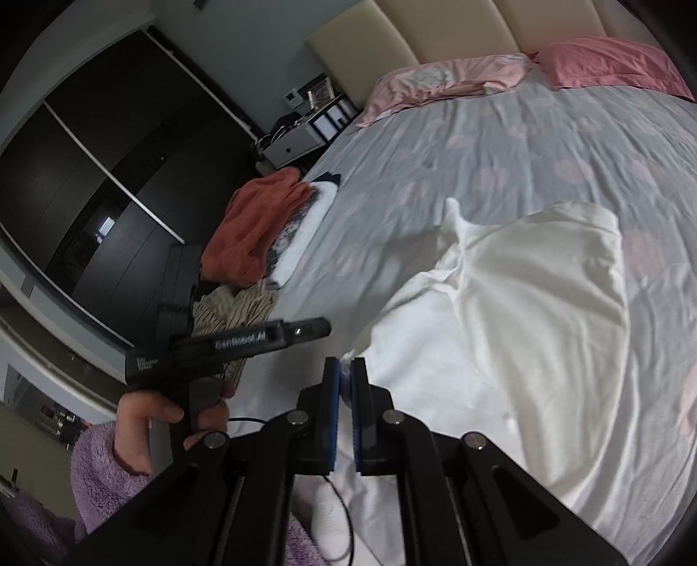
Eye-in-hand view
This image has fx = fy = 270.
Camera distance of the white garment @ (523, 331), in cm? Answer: 20.7
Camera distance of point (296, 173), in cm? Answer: 59.8
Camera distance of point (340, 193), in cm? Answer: 64.2
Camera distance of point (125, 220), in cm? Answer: 110.7
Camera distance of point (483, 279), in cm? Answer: 26.4
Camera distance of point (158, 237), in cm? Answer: 127.7
